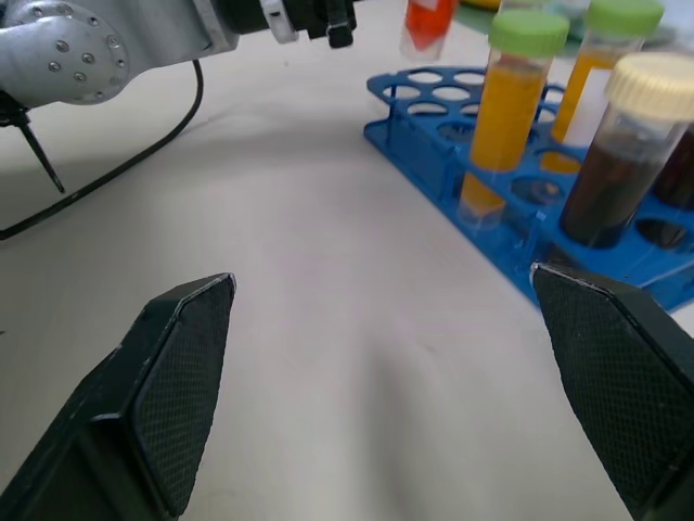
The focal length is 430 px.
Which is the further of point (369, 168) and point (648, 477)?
point (369, 168)

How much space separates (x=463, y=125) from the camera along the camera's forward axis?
0.297 m

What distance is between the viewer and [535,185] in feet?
0.820

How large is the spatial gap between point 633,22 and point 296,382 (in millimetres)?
260

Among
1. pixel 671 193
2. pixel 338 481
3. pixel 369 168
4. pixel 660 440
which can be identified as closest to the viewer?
pixel 660 440

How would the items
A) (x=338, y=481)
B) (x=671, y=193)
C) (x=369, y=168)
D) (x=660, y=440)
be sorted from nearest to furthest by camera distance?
(x=660, y=440), (x=338, y=481), (x=671, y=193), (x=369, y=168)

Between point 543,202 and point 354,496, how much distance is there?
0.582ft

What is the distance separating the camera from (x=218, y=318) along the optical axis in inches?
3.57

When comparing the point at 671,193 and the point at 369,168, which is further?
the point at 369,168

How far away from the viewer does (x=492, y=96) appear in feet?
0.747

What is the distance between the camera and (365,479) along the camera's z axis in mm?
159

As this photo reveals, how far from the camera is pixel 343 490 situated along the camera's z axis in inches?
6.17

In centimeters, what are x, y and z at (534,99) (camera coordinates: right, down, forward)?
(10.3, -8.6, 22.5)

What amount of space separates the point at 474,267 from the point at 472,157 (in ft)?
0.217

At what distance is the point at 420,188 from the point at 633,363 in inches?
9.69

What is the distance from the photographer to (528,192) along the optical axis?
244 millimetres

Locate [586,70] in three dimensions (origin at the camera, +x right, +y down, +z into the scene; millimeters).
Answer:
(150, -116, 256)

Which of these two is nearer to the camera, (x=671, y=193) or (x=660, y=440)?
(x=660, y=440)

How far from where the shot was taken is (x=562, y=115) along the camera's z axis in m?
0.274

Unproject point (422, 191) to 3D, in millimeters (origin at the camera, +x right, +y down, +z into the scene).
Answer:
(58, -49, 302)

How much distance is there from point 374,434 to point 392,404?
0.051 ft

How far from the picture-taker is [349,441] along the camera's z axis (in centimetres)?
17.1

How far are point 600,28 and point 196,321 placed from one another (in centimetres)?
27.7
